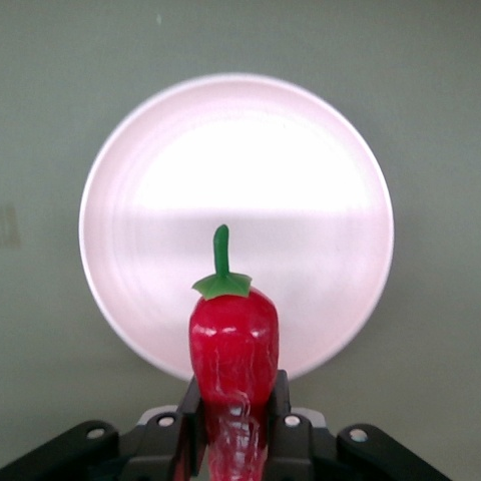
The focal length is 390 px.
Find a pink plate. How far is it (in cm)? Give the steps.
Position in the image: (246, 152)
Opposite edges: (79, 227), (392, 224)
Size in pixels = √((392 − 79)² + (227 − 224)²) = 313 px
True size ≈ 19.9 cm
Depth = focal length × true size ÷ size in pixels = 390 × 19.9 ÷ 313 = 24.8 cm
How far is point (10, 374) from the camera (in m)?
0.273
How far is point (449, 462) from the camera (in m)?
0.310
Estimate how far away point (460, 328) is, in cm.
29.3
